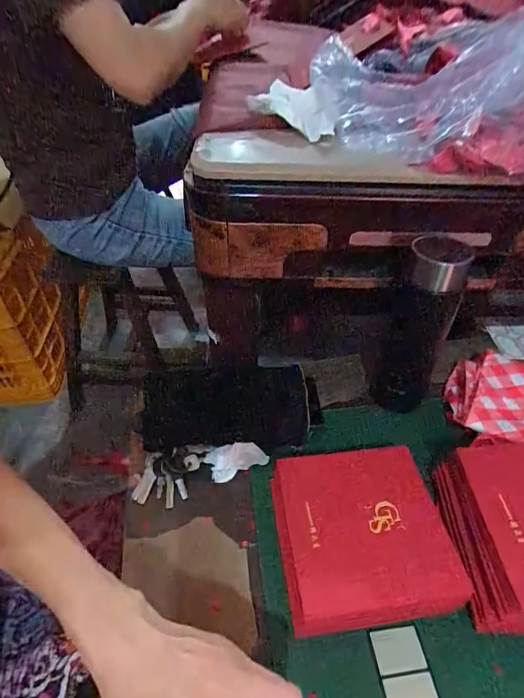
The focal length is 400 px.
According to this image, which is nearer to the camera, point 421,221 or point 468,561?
point 468,561

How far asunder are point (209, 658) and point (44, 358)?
941mm

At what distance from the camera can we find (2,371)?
102.0 centimetres

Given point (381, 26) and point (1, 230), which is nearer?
point (381, 26)

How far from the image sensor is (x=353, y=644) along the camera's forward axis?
0.327 m

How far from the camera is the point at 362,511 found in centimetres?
37.0

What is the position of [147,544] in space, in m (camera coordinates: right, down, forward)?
(-0.112, 0.191, 0.389)

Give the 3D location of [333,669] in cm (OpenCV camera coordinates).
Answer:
(5.7, 25.4, 31.6)

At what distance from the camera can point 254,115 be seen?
448mm

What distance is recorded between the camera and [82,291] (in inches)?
34.82

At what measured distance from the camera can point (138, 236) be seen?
2.401 ft

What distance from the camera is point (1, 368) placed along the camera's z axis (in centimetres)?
101.4

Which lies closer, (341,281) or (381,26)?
(341,281)

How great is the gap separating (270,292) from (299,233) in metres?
0.095

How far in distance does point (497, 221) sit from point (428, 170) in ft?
0.304

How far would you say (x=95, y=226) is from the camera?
28.18 inches

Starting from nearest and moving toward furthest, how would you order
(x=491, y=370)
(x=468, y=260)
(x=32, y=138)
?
(x=468, y=260) < (x=491, y=370) < (x=32, y=138)

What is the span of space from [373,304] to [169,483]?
307 millimetres

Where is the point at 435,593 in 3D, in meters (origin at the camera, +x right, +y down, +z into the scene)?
(0.144, 0.203, 0.332)

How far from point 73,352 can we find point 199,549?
0.752m

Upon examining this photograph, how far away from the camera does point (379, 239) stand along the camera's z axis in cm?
40.6

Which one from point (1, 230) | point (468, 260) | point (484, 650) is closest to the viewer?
point (484, 650)

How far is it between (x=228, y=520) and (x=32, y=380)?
0.863 meters
